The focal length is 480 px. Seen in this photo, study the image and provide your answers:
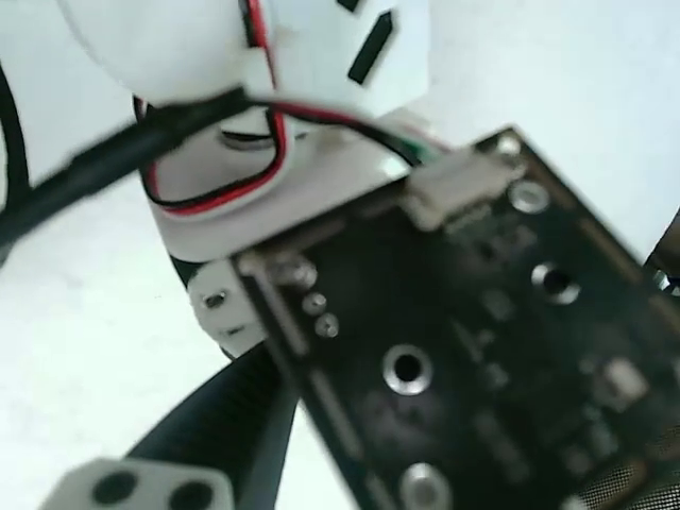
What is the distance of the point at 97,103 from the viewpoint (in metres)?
0.224

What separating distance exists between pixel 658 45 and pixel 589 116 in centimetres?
8.8

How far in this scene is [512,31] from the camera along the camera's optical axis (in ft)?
1.034

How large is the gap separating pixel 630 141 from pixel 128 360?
1.376 ft

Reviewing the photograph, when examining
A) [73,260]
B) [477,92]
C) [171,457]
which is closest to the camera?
[171,457]

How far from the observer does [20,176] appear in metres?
0.217

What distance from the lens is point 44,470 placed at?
268 millimetres

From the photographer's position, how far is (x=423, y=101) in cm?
30.1

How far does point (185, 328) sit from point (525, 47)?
285 mm

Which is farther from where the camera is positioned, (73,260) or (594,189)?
(594,189)

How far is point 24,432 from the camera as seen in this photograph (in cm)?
25.7

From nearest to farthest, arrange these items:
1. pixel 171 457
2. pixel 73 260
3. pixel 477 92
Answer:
pixel 171 457, pixel 73 260, pixel 477 92

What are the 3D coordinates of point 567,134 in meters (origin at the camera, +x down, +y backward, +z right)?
(-0.093, -0.371, 0.168)

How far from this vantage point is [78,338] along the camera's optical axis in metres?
0.253

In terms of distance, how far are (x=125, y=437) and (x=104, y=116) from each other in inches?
7.22

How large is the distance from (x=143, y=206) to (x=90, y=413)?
124mm

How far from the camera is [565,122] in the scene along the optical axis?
36.6cm

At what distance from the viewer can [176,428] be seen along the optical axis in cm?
8.3

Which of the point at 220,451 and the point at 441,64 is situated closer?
the point at 220,451

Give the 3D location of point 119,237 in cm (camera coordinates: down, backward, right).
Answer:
(-0.9, -24.3, -11.7)

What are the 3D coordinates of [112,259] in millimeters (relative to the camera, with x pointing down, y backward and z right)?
(2, -246, -122)

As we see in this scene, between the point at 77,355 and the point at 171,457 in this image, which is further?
the point at 77,355

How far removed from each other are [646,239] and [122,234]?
0.465 meters
